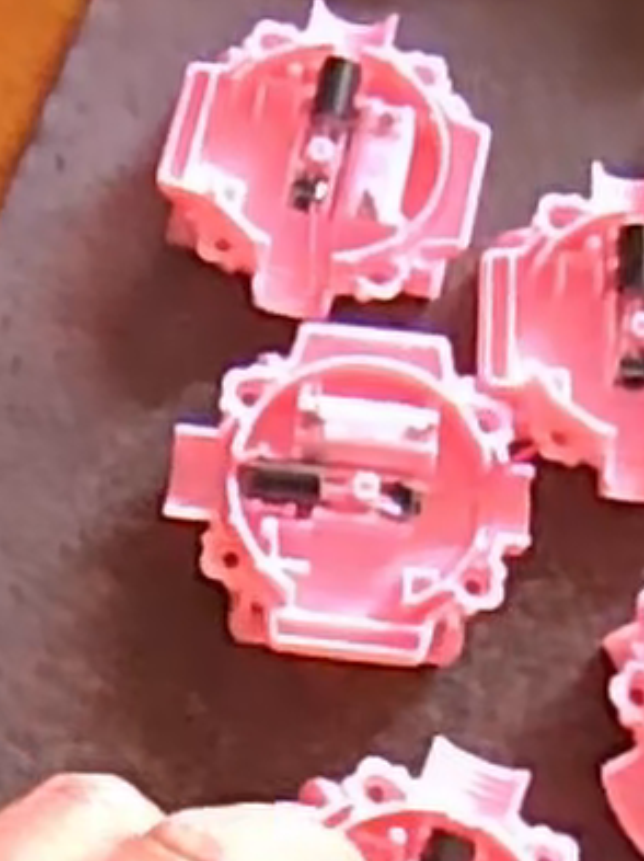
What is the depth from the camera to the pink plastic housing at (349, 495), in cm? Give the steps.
Opposite edges: (162, 497), (532, 495)
Physical size across the view ~ 5.9 cm
Size in the image = sqrt((532 - 162)**2 + (497 - 495)**2) = 370 px
Focal length ~ 1760 px
Depth = focal length * physical size / size in the image = 1760 * 5.9 / 370 = 28.1 cm
